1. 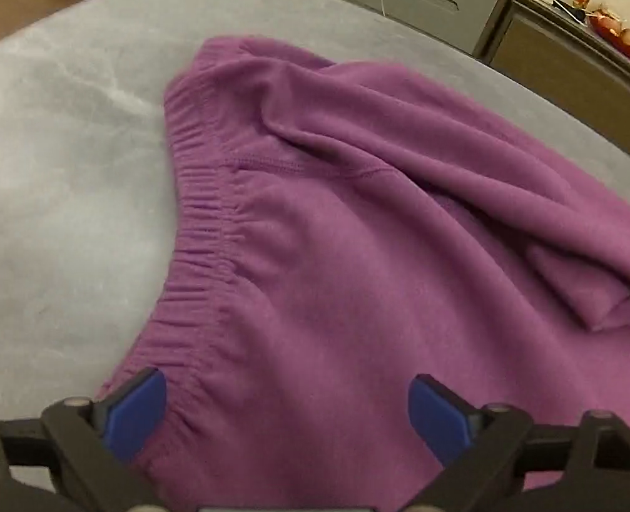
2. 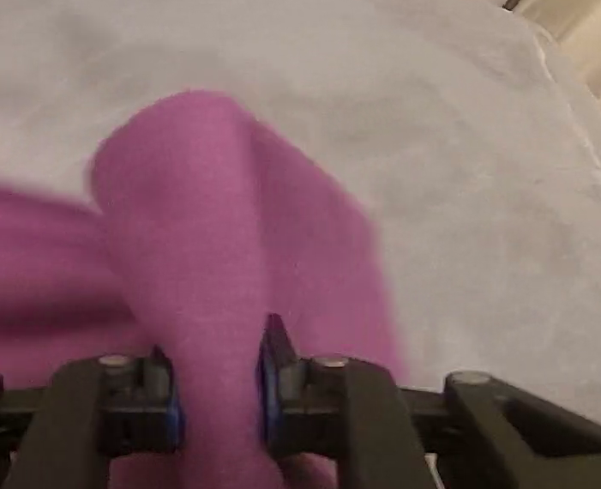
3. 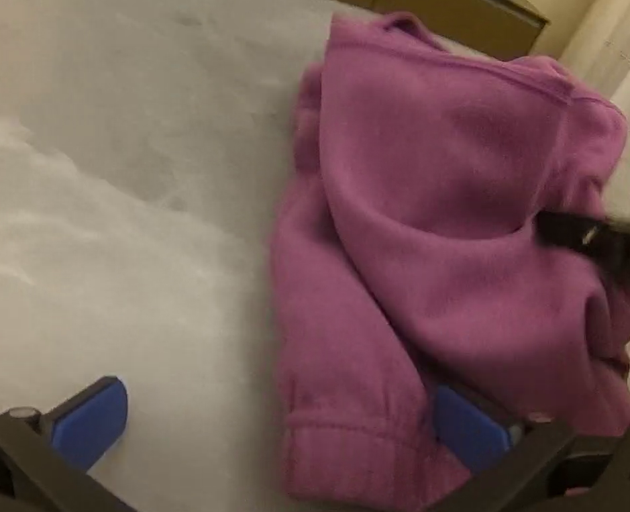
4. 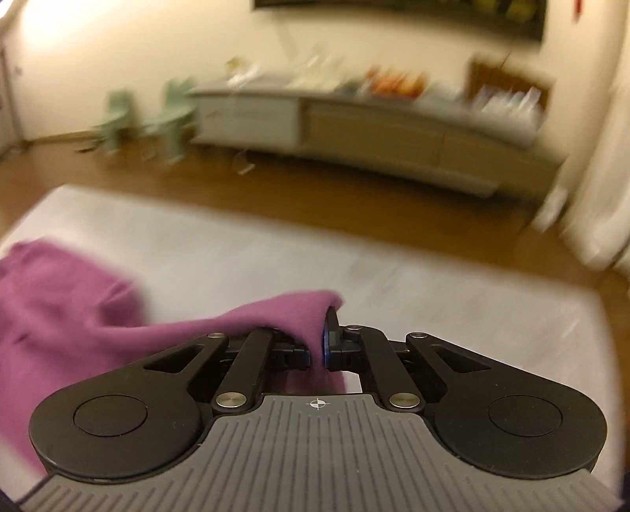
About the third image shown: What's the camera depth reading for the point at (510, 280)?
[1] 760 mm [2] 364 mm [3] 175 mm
3
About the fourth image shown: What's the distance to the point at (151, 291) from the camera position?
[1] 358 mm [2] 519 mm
1
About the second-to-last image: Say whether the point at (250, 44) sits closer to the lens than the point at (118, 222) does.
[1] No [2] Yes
1
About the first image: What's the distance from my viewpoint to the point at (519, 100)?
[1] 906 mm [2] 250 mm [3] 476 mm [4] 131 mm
3
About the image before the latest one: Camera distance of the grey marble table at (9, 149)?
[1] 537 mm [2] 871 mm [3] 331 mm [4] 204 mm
4
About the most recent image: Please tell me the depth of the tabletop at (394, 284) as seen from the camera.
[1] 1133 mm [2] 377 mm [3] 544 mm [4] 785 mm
2
